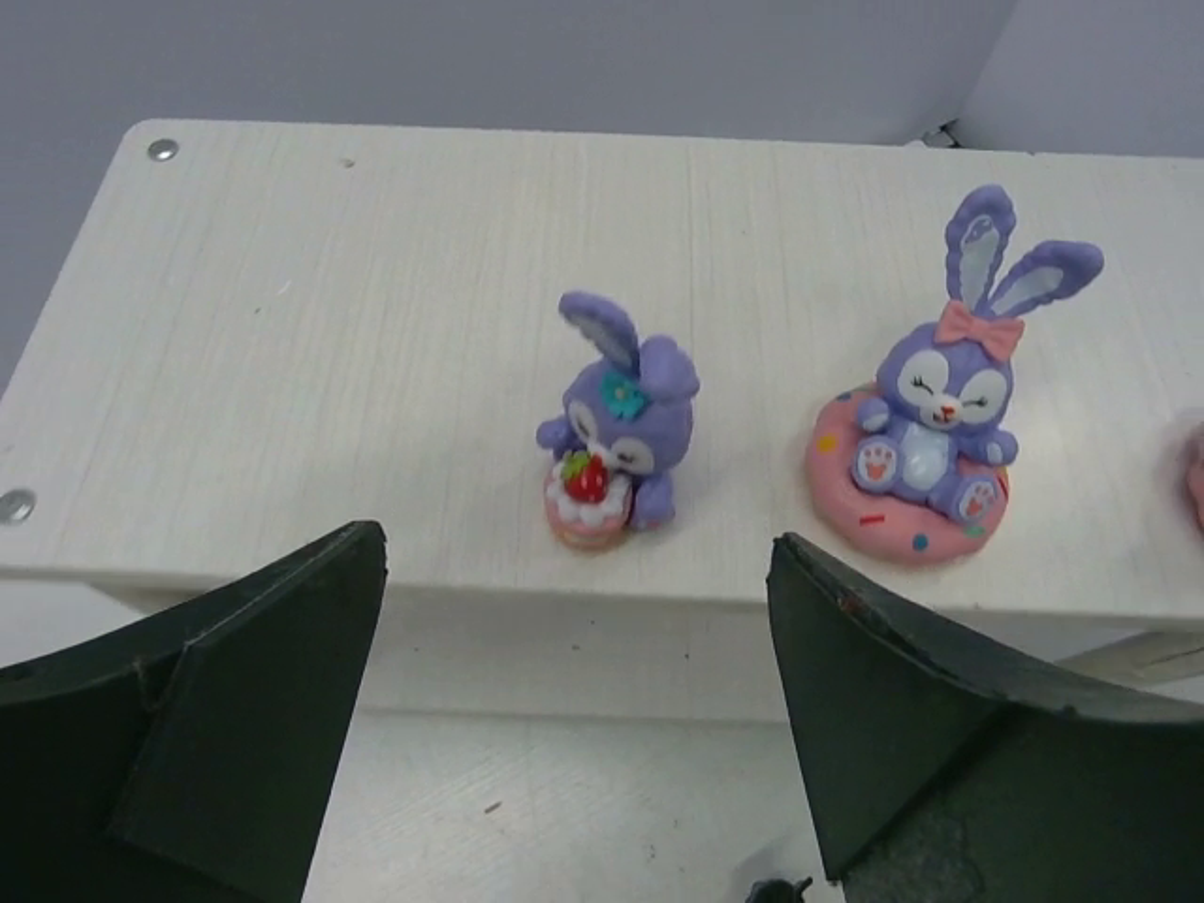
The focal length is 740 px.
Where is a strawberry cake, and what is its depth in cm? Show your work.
Pixel: (587, 497)
Opposite edges: (546, 501), (631, 501)
Apparent span = 631 - 546 = 85 px
Physical span ≈ 2.4 cm
Depth = focal length * physical span / apparent span = 740 * 2.4 / 85 = 20.9 cm
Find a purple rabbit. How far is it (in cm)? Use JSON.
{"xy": [629, 405], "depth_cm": 18.6}
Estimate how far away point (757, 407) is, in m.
0.252
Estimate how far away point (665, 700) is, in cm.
48.2
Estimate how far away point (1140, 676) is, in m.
0.360
